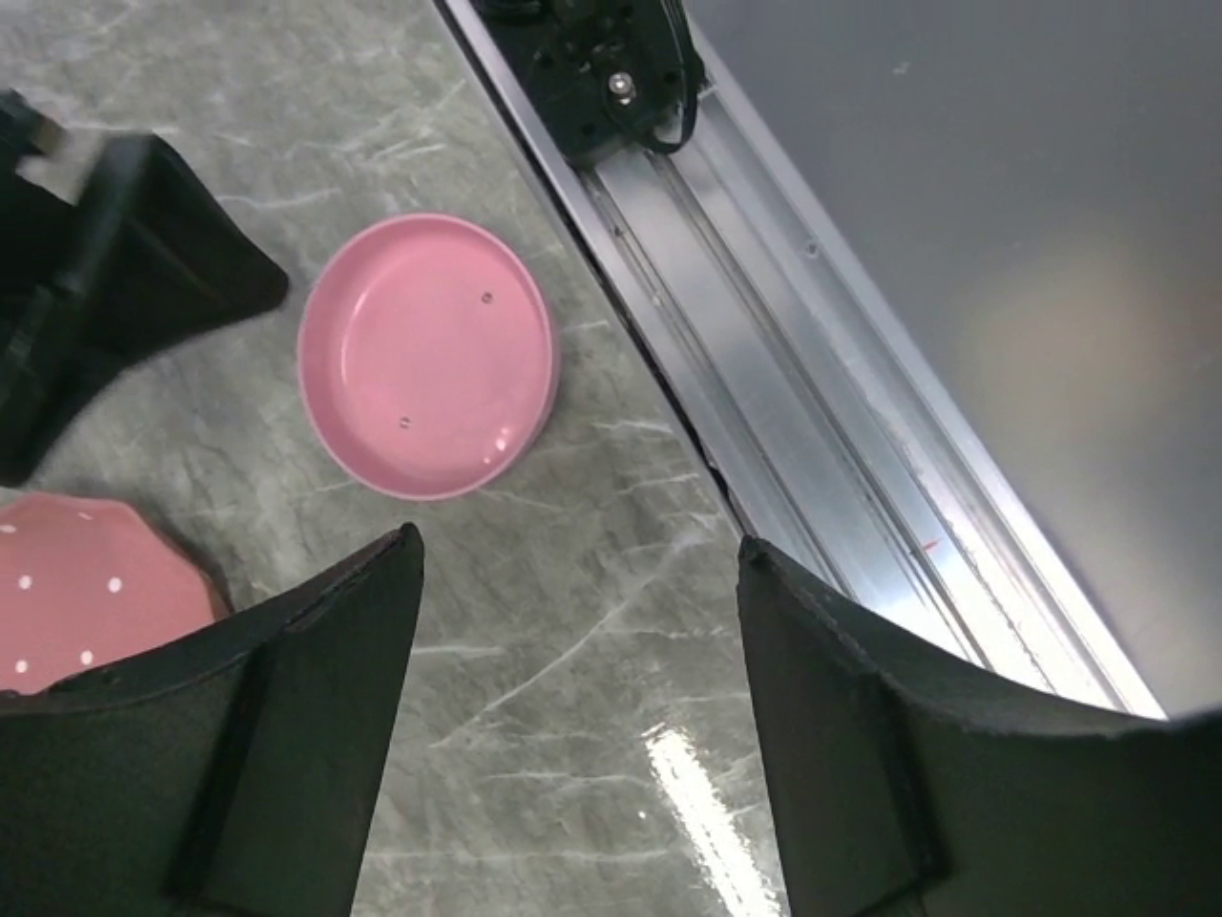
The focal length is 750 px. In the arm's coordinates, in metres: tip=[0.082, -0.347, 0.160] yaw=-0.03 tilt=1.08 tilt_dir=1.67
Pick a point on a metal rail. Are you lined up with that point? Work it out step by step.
Metal rail: at (802, 440)
Spot straight below the gripper: (684, 576)
Gap right in the picture: about 0.045 m
Gap up in the picture: about 0.052 m
Picture right, in the arm's axes = (cos(yaw), sin(yaw)) = (cos(-0.03), sin(-0.03)) = (1.000, -0.030)
Picture up, in the arm's axes = (-sin(yaw), cos(yaw)) = (0.030, 1.000)
Move = gap right * picture right + gap up * picture up = 0.045 * (1.000, -0.030) + 0.052 * (0.030, 1.000) = (0.047, 0.051) m
Goal = tip + move = (0.082, -0.347) + (0.047, 0.051) = (0.129, -0.296) m
Length of the move = sqrt(0.047^2 + 0.051^2) = 0.069 m
Lined up (within 0.02 m)? 0.069 >= 0.02, so no
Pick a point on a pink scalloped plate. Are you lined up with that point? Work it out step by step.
Pink scalloped plate: at (86, 583)
Spot straight below the gripper: (684, 576)
Gap right in the picture: about -0.271 m
Gap up in the picture: about -0.006 m
Picture right, in the arm's axes = (cos(yaw), sin(yaw)) = (cos(-0.03), sin(-0.03)) = (1.000, -0.030)
Picture up, in the arm's axes = (-sin(yaw), cos(yaw)) = (0.030, 1.000)
Move = gap right * picture right + gap up * picture up = -0.271 * (1.000, -0.030) + (-0.006) * (0.030, 1.000) = (-0.271, 0.002) m
Goal = tip + move = (0.082, -0.347) + (-0.271, 0.002) = (-0.189, -0.345) m
Length of the move = sqrt((-0.271)^2 + 0.002^2) = 0.271 m
Lined up (within 0.02 m)? 0.271 >= 0.02, so no
